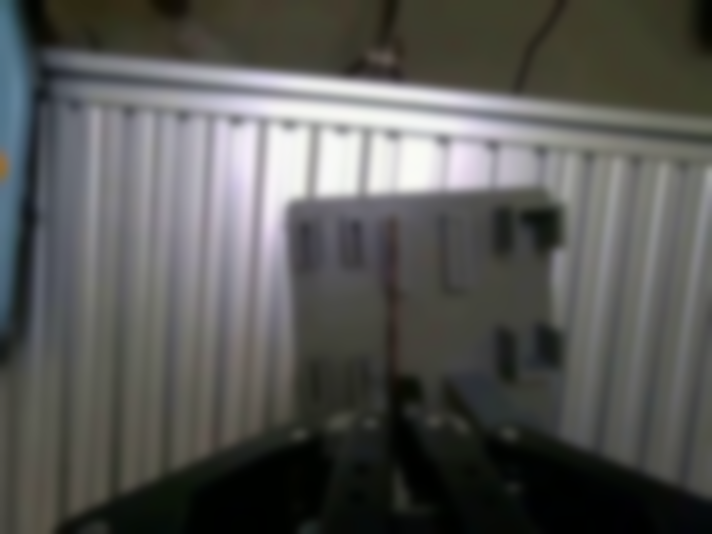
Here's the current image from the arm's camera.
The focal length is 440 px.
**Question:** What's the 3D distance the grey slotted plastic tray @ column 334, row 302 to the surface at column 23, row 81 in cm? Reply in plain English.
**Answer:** About 25.4 cm, straight-line.

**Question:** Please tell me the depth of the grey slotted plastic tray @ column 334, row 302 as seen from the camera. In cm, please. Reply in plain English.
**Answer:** The depth is 33.8 cm.

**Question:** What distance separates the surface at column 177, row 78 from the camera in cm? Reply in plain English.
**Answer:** That's 32.3 cm.

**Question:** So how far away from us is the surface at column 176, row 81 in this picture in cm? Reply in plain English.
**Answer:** Close to 32.4 cm.

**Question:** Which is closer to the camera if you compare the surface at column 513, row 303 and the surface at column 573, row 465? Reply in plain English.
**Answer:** The surface at column 573, row 465 is nearer the lens.

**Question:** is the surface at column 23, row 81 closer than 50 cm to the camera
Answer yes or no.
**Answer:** Yes

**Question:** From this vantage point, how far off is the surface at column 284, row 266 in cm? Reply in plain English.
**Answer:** Roughly 34.2 cm.

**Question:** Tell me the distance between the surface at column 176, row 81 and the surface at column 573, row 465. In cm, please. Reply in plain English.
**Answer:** approx 34.4 cm

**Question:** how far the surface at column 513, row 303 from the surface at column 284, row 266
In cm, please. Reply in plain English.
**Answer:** The distance is about 18.3 cm.

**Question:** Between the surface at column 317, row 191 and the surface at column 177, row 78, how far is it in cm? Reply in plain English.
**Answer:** 13.2 cm

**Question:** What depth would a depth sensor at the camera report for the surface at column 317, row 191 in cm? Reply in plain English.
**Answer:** 33.8 cm or so.

